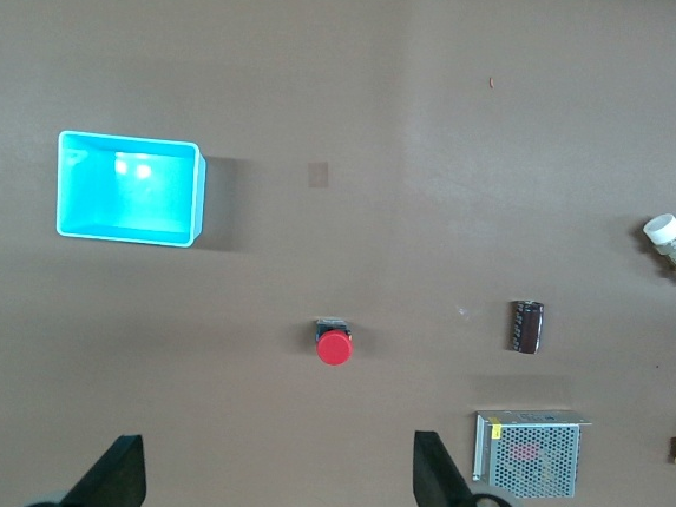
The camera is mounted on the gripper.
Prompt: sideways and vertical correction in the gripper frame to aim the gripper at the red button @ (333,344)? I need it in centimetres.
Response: Go 3.4 centimetres to the right and 4.6 centimetres down.

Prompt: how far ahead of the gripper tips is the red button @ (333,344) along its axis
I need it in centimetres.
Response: Close to 32.9 centimetres.

